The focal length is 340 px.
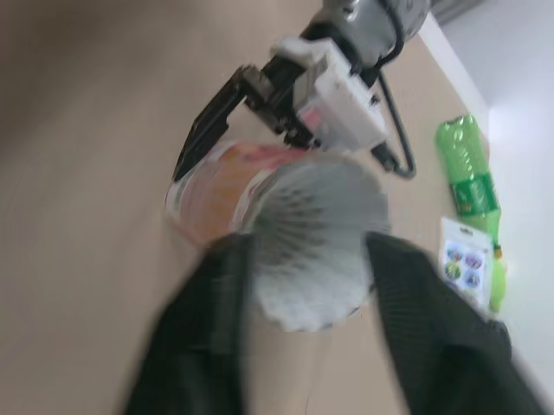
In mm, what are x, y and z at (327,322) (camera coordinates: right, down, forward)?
(19, 43, 128)

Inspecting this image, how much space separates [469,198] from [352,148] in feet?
1.521

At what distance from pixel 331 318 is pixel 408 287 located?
0.203 feet

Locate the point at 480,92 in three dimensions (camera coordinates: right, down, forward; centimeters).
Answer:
(50.2, -29.0, 83.2)

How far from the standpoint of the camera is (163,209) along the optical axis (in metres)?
0.232

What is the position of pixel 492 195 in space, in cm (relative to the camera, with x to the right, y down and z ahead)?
(34.7, -2.1, 54.4)

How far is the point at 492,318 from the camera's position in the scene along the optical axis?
0.552 m

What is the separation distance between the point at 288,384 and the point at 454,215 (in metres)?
0.427

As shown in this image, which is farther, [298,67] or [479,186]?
[479,186]

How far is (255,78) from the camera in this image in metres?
0.200

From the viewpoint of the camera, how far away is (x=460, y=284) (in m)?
0.495

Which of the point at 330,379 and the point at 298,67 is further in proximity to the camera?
the point at 330,379

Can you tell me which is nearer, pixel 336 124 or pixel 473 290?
pixel 336 124

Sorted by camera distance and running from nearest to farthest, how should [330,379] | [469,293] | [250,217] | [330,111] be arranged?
[250,217] → [330,111] → [330,379] → [469,293]

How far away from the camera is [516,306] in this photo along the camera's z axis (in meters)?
0.551

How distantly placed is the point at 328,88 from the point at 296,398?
0.245m

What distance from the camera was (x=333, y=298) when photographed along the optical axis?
0.436 feet

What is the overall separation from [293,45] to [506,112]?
75.3 cm

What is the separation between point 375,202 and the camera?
12.3 cm

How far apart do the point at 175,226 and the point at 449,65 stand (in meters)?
0.684

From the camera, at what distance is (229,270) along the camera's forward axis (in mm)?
72

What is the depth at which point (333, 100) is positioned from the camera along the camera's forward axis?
16.1cm

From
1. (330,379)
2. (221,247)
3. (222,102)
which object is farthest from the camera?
(330,379)
